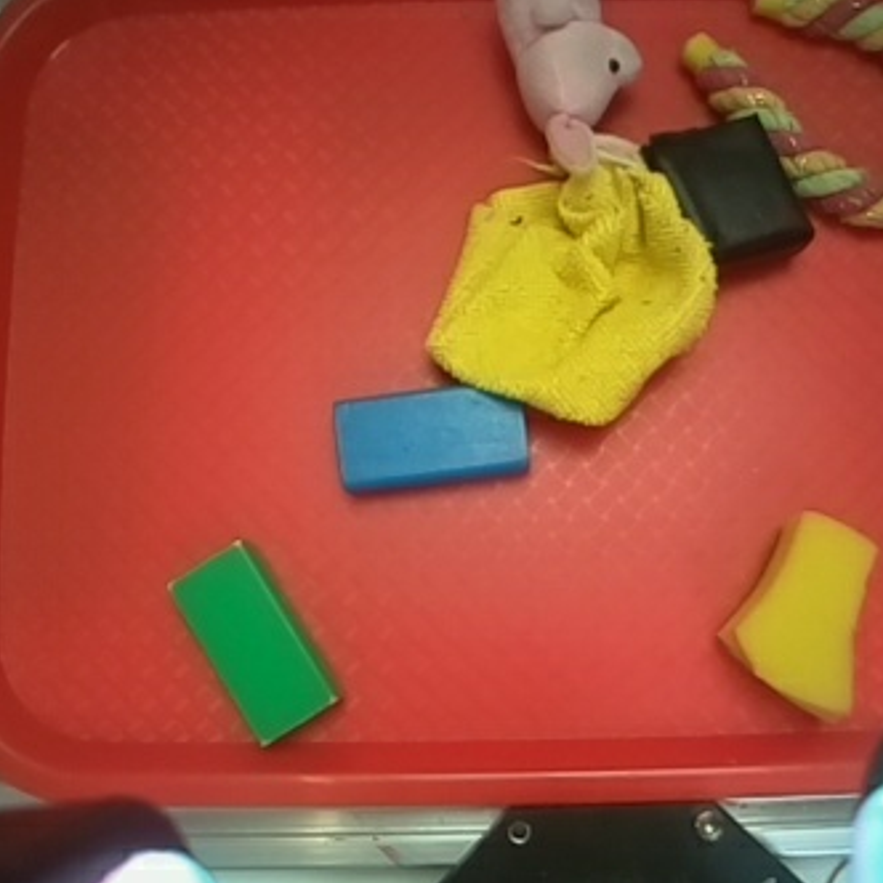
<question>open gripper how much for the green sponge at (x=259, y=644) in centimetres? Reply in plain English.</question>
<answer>Around 3.1 cm across.</answer>
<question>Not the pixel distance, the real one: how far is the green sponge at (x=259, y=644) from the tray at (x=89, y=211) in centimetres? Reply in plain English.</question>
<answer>Somewhere around 16.6 cm.</answer>
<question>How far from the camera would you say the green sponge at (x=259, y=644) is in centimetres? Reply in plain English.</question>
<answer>It's 27.3 cm away.</answer>
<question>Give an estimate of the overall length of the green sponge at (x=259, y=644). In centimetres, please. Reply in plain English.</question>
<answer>I make the green sponge at (x=259, y=644) about 5.9 cm.</answer>
